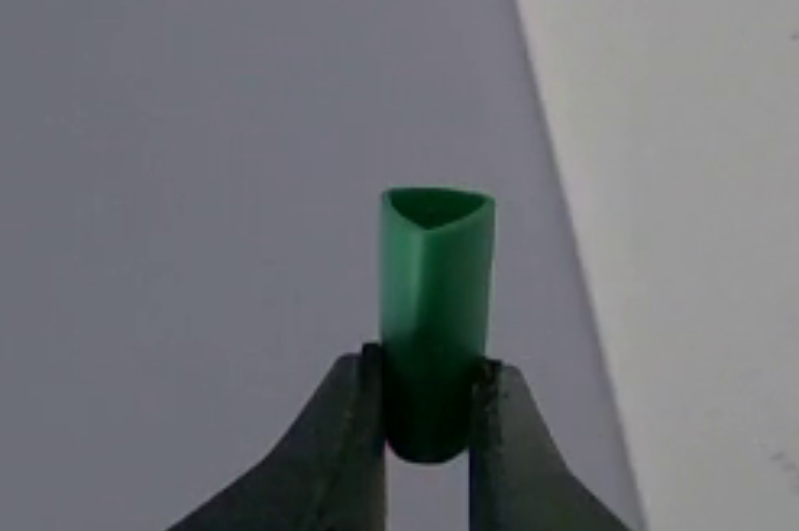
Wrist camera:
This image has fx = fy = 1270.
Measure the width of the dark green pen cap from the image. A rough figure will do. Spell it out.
One centimetre.

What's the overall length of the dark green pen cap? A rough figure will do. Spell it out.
Three centimetres.

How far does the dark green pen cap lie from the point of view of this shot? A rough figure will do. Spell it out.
Thirteen centimetres.

